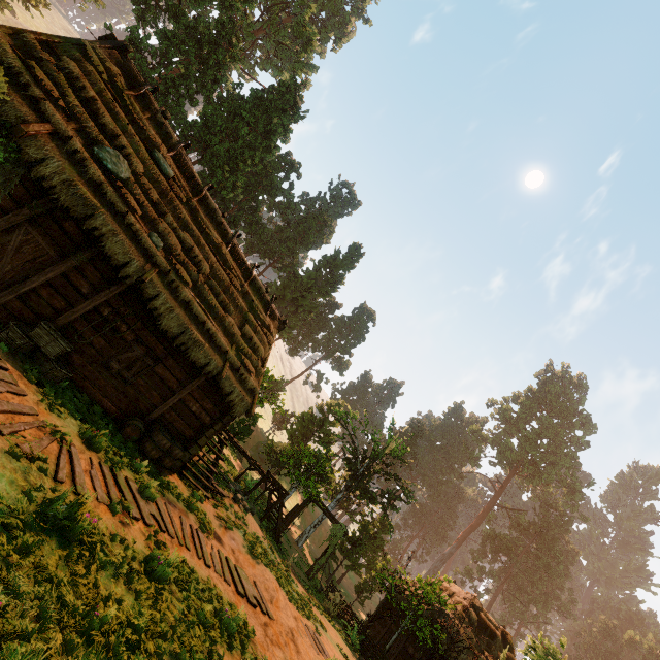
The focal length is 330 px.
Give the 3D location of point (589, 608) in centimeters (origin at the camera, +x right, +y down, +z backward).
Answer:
(5118, 5505, -6512)

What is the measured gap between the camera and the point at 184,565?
275 inches

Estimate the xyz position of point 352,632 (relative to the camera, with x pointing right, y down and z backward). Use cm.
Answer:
(116, 1581, -1723)

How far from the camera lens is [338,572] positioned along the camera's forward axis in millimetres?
44188

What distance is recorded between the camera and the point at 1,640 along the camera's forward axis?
3.29 m

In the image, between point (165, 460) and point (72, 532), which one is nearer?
point (72, 532)

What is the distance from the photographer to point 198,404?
1205cm

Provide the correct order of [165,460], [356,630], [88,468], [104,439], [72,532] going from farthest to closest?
[356,630] → [165,460] → [104,439] → [88,468] → [72,532]

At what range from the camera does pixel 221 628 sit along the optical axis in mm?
6473

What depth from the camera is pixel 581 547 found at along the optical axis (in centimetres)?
7681

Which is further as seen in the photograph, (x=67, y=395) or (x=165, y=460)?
(x=165, y=460)

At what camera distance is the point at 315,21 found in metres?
55.5

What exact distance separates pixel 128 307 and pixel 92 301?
0.89 metres

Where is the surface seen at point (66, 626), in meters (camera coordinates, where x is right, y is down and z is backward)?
(-3.13, 3.52, -3.91)

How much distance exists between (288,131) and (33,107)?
35.4 meters

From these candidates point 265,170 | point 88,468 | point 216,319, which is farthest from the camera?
point 265,170

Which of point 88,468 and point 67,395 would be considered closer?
point 88,468

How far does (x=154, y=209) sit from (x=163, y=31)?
27.0 meters

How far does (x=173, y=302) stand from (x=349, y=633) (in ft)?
60.0

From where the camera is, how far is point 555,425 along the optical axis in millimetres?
55875

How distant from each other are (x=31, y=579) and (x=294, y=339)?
55697 mm

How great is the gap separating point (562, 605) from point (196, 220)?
2802 inches

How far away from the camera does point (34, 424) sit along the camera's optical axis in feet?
20.3
